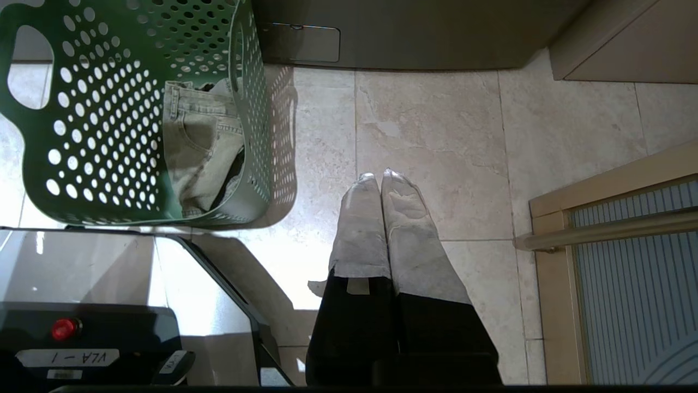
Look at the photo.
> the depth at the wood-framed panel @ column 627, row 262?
Approximately 52.2 centimeters.
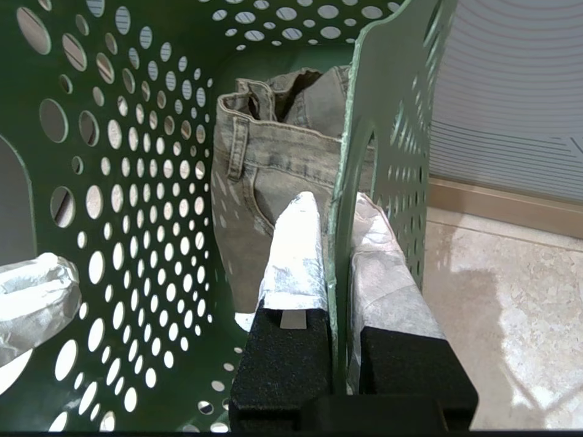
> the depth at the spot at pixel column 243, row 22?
Approximately 27.9 centimeters.
